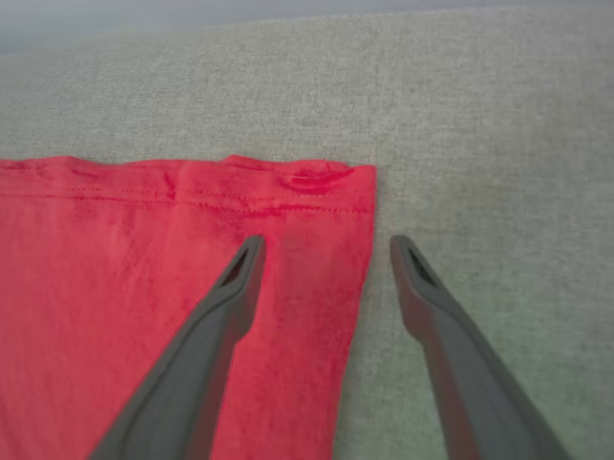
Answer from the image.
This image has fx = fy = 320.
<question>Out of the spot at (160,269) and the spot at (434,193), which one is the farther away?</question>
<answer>the spot at (160,269)</answer>
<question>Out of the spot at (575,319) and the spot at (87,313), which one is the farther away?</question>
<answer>the spot at (87,313)</answer>
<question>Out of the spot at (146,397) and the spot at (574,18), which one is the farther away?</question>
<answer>the spot at (574,18)</answer>
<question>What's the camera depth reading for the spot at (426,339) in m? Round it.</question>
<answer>about 0.08 m</answer>
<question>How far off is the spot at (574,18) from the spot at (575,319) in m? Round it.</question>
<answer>about 0.13 m</answer>
